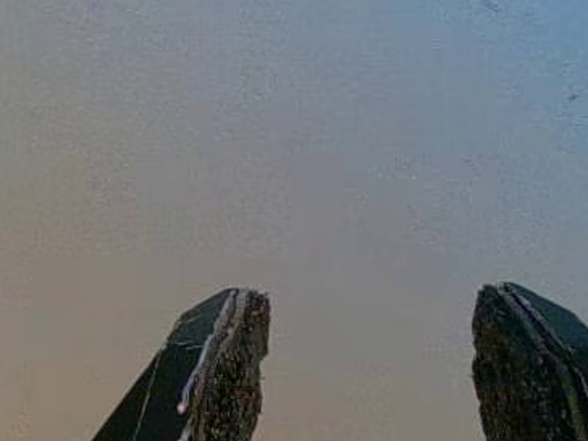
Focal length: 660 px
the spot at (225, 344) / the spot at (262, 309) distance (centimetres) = 2.1
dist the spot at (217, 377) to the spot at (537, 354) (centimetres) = 4.1
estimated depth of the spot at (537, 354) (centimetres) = 8.2
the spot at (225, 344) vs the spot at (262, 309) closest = spot at (225, 344)
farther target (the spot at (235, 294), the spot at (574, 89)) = spot at (574, 89)
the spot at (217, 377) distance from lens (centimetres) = 8.5
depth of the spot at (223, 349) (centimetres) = 8.8
